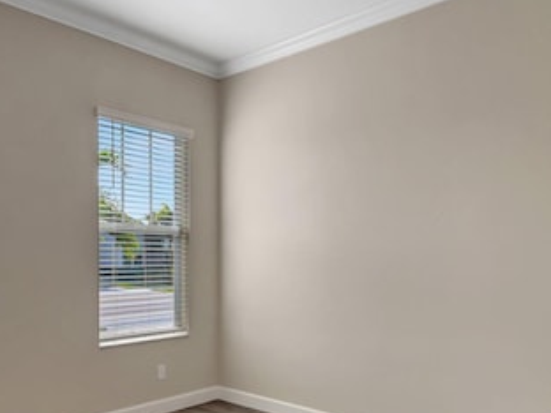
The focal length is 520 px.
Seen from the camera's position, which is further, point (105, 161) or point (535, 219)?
point (105, 161)

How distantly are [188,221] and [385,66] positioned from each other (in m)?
1.98

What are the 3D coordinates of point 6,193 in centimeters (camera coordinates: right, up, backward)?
(-169, 8, -323)

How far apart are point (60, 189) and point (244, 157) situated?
5.09ft

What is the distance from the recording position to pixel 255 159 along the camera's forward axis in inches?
172

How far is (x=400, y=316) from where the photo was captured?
340 centimetres

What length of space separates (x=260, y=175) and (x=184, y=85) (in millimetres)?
992

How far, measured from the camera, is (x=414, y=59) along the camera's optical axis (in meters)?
3.48

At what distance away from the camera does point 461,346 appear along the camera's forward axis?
310 centimetres

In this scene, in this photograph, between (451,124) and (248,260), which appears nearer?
(451,124)

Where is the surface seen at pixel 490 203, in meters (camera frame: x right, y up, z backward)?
(1.24, 0.01, -3.07)

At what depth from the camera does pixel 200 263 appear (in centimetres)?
445

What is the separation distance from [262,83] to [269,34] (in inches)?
17.3

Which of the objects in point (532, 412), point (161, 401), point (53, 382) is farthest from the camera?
point (161, 401)

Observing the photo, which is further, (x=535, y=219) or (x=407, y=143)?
(x=407, y=143)

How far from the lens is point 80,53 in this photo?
3.70 metres

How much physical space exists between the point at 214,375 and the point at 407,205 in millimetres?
2284

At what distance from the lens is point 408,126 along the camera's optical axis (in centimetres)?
346

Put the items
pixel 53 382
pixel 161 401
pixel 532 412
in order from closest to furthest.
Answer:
1. pixel 532 412
2. pixel 53 382
3. pixel 161 401

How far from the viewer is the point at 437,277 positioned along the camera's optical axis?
10.7ft

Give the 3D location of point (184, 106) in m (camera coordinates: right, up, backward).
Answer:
(-0.76, 0.82, -4.41)

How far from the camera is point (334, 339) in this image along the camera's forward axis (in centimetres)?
373

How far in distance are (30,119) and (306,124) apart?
193 cm
